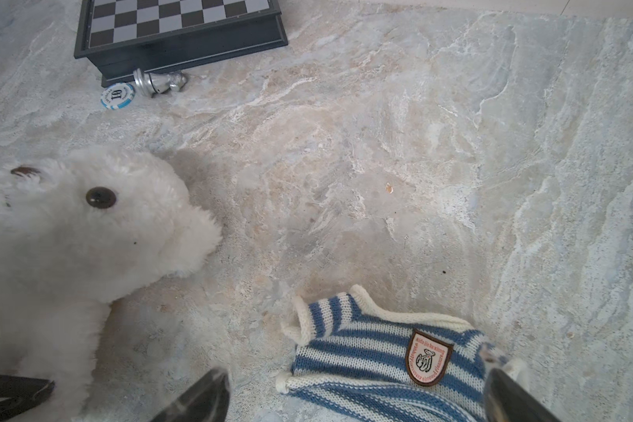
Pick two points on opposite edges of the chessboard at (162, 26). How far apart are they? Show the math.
True size ≈ 24.4 cm
Edges: (76, 43), (277, 4)
Apparent size = √((277 − 76)² + (43 − 4)²) = 205 px
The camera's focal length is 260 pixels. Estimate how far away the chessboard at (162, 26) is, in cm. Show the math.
Distance = focal length × true size / apparent size = 260 × 24.4 / 205 = 30.9 cm
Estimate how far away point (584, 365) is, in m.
0.22
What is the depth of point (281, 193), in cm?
28.3
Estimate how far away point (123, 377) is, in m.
0.22
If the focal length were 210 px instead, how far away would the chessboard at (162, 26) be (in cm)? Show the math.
Distance = focal length × true size / apparent size = 210 × 24.4 / 205 = 25.0 cm
